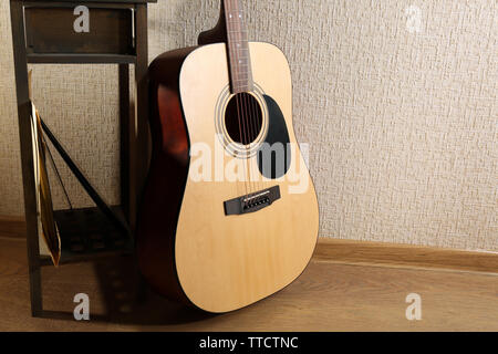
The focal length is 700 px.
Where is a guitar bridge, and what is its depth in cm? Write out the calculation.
Position in the image: (252, 201)
Edges: (225, 210), (279, 193)
Apparent size = √((279 − 225)² + (210 − 193)²) = 57 px
Physical size ≈ 10.8 cm
Depth = focal length × physical size ÷ apparent size = 700 × 10.8 ÷ 57 = 132.6 cm
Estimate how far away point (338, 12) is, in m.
1.495
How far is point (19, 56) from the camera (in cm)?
122.8
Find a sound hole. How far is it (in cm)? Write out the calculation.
Position in the image: (244, 118)
Edges: (244, 92), (244, 144)
Apparent size = 144 − 92 = 52 px
Physical size ≈ 9.9 cm
Depth = focal length × physical size ÷ apparent size = 700 × 9.9 ÷ 52 = 133.3 cm
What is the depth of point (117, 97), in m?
1.561
